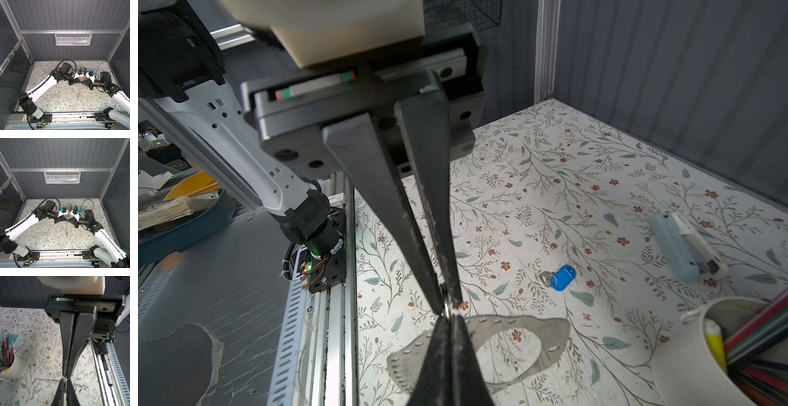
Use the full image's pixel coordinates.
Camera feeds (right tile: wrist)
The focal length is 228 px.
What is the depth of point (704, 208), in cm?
39.6
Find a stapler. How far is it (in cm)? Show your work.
Location: (677, 245)
Edge pixels: (668, 261), (701, 235)
Size in the image = √((701 − 668)² + (261 − 235)²) = 42 px
True size ≈ 6.0 cm
Distance from the camera = focal length × true size / size in the image = 228 × 6.0 / 42 = 32.6 cm
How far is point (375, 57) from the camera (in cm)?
9.1
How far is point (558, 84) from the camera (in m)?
0.783
